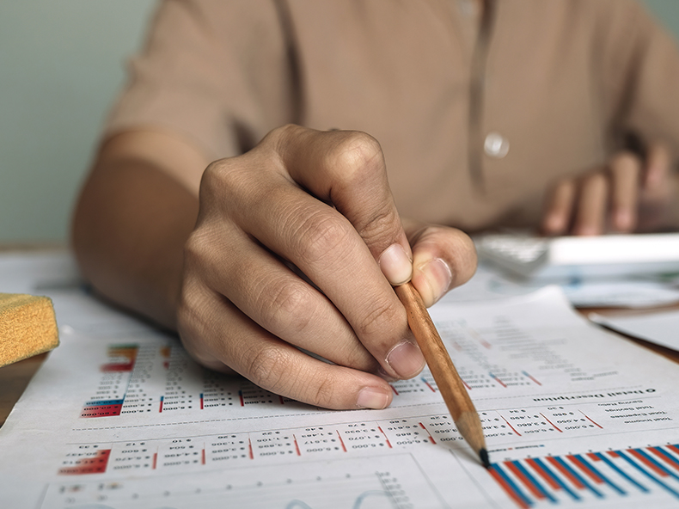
Operator: Estimate the distance that separates the calculator seen at column 606, row 254 and the wooden pencil seen at column 444, row 371. (Unit: inches)
Robot: about 10.0 inches
Operator: What's the actual width across the wooden pencil? (Unit: inches)
Robot: about 0.2 inches
Operator: Check which of the calculator and the wooden pencil is farther from the camera.
Robot: the calculator
